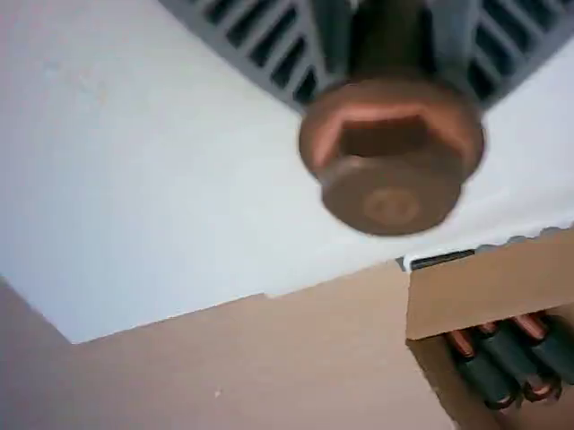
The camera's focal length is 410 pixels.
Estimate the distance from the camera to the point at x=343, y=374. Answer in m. 0.277
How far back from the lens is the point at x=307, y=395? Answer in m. 0.276
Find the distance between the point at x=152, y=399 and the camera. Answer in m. 0.261
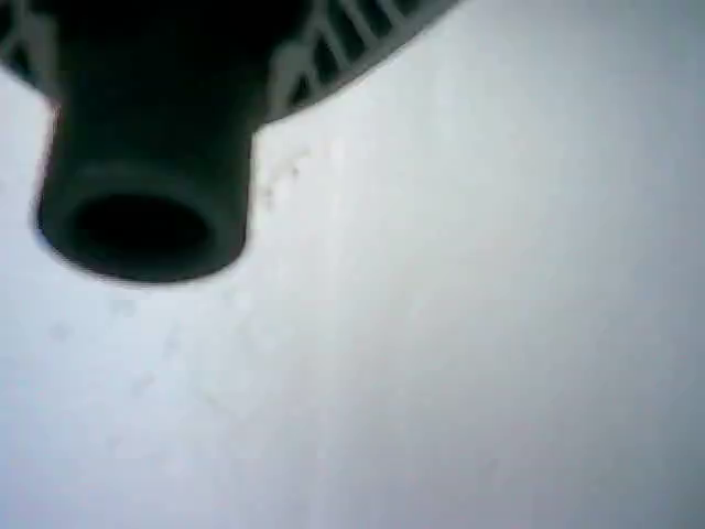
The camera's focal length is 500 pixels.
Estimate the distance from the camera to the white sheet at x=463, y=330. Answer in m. 0.246
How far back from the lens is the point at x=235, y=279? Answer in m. 0.237
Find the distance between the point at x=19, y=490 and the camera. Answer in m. 0.233
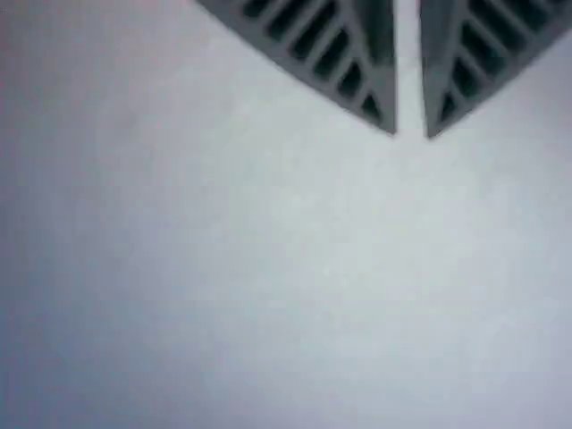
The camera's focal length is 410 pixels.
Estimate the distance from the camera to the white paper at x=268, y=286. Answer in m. 0.175
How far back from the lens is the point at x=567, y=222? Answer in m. 0.198
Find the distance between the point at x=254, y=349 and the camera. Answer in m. 0.164
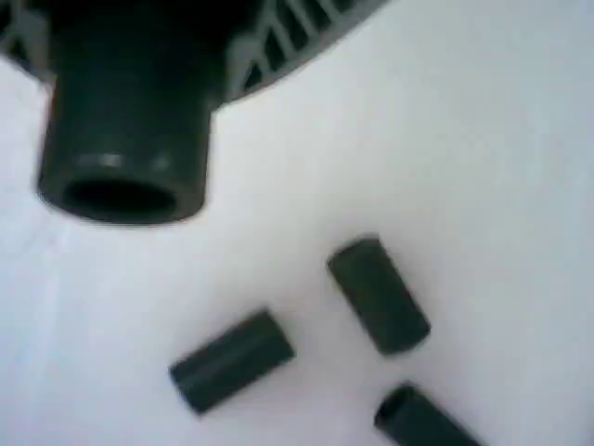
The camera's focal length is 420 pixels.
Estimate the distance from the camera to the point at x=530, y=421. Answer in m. 0.267
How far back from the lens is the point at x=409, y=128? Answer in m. 0.299
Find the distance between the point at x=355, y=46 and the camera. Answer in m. 0.309
